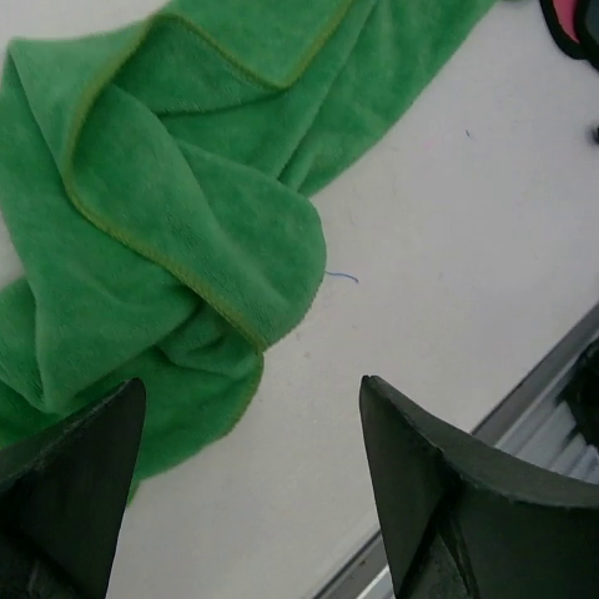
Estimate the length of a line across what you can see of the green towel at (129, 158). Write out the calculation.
Real span ≈ 15.1 cm
Edge pixels: (2, 81), (322, 274)
Apparent span = √((322 - 2)² + (274 - 81)²) = 374 px
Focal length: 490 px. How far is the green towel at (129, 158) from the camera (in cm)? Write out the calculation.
Depth = focal length × real span / apparent span = 490 × 15.1 / 374 = 19.8 cm
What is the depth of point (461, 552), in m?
0.072
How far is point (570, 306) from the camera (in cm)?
35.5
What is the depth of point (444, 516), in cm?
7.9
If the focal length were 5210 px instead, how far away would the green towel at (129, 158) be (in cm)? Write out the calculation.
Depth = focal length × real span / apparent span = 5210 × 15.1 / 374 = 210.4 cm
